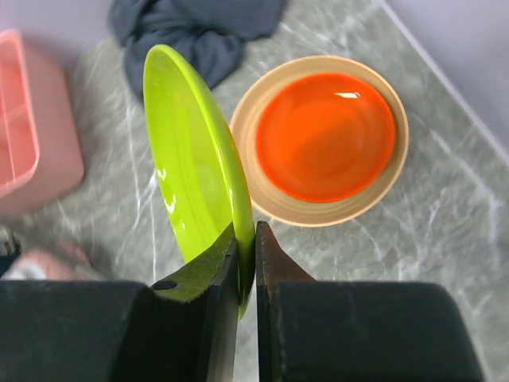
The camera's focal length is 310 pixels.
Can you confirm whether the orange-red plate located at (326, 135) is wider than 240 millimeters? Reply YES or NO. NO.
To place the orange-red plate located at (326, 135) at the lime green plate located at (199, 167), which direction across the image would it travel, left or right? left
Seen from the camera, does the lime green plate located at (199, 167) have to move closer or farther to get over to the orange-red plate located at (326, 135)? farther
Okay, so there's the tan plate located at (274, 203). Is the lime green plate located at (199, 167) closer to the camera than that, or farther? closer
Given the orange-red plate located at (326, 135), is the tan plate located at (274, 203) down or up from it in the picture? down
